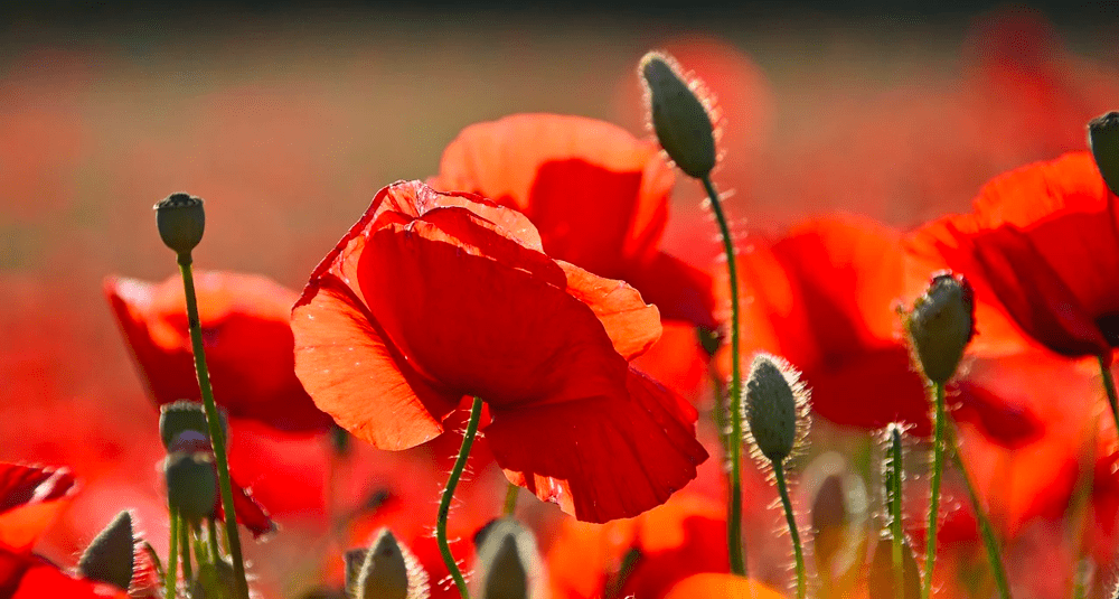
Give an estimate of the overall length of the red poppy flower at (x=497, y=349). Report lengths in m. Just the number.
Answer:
0.066
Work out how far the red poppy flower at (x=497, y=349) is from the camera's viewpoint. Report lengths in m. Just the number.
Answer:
0.336
